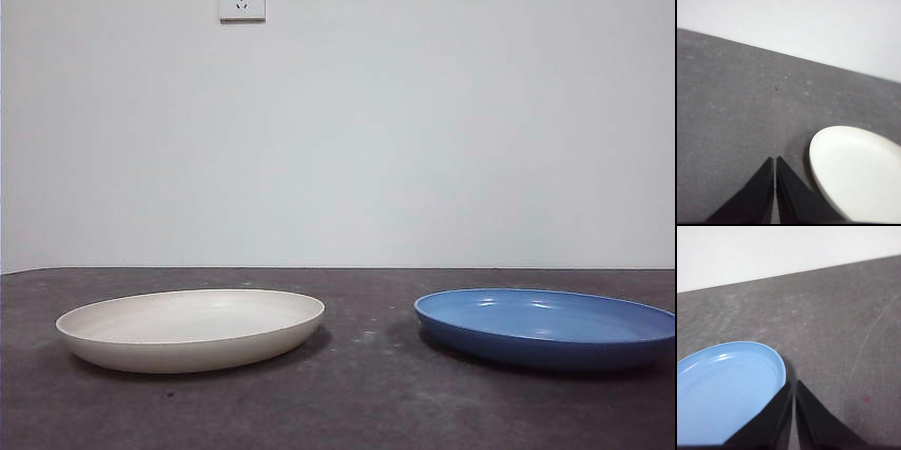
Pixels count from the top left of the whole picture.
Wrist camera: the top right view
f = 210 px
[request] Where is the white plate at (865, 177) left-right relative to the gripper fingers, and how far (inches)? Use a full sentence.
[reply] Seen from the wrist camera, the white plate at (865, 177) is offset from the fingertips by 5.2 inches to the right.
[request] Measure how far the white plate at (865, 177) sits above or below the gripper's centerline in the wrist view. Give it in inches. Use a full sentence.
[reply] In the wrist camera image, the vertical offset of the white plate at (865, 177) from the gripper's pointing line is 5.1 inches down.
